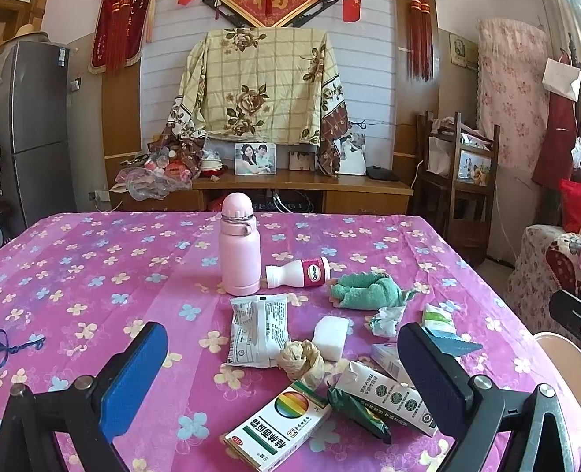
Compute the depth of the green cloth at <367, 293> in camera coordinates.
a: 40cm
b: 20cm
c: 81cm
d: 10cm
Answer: a
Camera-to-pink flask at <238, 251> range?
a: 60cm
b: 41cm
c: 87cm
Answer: b
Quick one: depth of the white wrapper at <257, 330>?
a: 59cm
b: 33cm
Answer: b
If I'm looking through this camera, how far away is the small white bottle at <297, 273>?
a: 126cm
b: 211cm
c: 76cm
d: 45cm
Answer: d
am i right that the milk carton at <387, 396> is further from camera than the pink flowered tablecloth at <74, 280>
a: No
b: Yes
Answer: a
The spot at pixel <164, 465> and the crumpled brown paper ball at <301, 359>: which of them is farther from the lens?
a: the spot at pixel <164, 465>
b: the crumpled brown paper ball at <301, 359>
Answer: b
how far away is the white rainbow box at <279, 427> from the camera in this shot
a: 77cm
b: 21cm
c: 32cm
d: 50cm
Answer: b
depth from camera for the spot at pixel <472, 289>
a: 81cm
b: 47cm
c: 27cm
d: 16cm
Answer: b
